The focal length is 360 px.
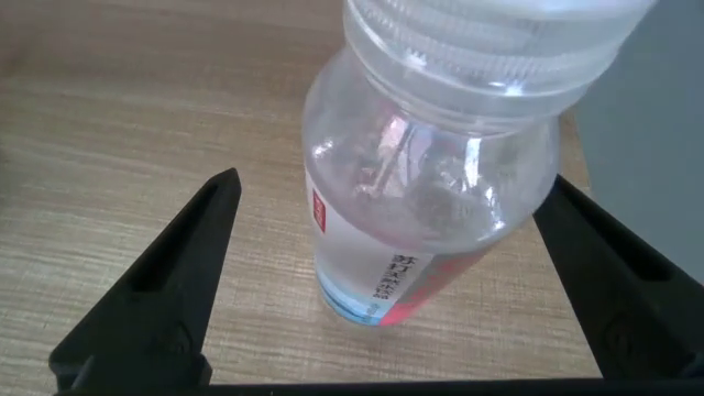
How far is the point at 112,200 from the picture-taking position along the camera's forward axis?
24.6 centimetres

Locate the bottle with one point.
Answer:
(440, 187)

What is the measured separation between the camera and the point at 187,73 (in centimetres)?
31.5

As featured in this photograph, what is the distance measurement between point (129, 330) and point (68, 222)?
223mm

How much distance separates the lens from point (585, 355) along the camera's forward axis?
0.227 m

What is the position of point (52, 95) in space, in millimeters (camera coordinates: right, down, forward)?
(-241, -82, 287)

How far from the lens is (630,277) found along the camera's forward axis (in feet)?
0.240

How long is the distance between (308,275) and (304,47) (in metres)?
0.224

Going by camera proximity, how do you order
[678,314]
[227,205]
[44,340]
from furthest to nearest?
1. [44,340]
2. [227,205]
3. [678,314]

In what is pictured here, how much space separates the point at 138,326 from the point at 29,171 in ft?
0.873

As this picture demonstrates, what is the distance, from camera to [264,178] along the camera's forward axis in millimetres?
266

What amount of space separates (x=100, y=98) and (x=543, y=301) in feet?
1.217

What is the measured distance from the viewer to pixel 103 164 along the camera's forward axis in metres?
0.260

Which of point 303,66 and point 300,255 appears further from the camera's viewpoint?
point 303,66

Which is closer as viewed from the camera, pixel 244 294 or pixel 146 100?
pixel 244 294

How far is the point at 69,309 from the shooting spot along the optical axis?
20.9 cm

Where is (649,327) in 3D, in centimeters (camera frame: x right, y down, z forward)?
(5.7, 2.5, 6.8)

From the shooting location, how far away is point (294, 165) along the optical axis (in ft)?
0.900
